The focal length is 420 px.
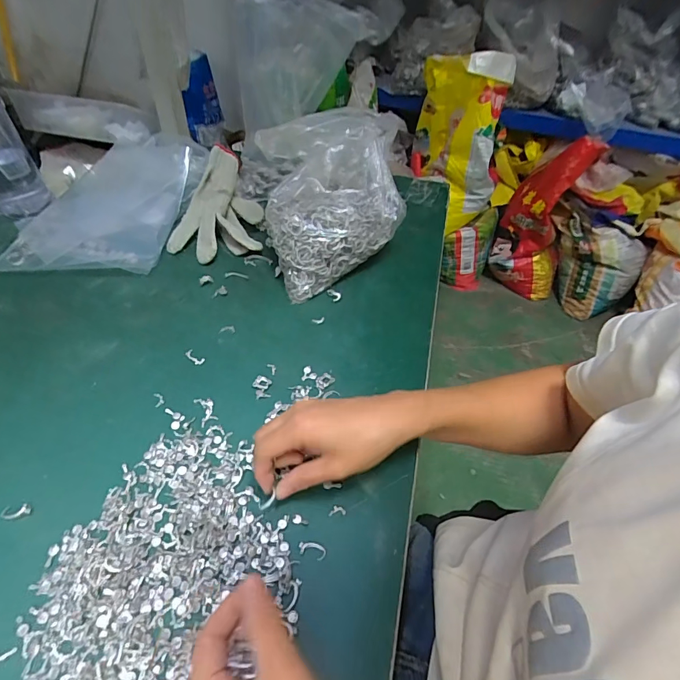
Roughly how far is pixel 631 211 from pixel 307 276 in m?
1.538

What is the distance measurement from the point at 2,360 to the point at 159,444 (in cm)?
19.6

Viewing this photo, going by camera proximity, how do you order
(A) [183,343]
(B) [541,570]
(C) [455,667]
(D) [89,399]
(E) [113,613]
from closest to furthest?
(B) [541,570] → (E) [113,613] → (C) [455,667] → (D) [89,399] → (A) [183,343]

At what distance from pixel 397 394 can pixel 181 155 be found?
0.478 metres

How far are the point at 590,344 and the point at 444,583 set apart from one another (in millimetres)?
1475

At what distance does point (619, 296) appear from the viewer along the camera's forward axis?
1577mm

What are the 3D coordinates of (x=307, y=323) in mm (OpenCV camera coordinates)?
(-37, -19, 479)

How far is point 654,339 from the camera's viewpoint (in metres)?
0.262

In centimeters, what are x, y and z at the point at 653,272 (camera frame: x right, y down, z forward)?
(107.7, -23.4, 143.3)

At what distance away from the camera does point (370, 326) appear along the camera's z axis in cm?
47.4

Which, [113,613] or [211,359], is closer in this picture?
[113,613]

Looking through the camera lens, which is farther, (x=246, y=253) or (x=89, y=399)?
(x=246, y=253)

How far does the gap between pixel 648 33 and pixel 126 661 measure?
198.1 cm

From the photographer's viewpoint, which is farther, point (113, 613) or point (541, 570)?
point (113, 613)

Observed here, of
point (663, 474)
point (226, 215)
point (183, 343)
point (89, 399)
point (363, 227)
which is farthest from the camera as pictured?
point (226, 215)

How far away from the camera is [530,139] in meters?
1.559

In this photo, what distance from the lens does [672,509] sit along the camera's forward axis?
7.71 inches

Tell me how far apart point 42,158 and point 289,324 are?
0.531m

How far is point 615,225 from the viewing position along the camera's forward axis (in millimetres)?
1491

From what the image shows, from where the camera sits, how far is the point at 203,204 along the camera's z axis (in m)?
0.568

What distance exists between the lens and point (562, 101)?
1.424 metres

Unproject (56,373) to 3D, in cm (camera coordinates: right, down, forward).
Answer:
(-28.0, 3.3, 41.1)

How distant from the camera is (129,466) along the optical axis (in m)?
0.354
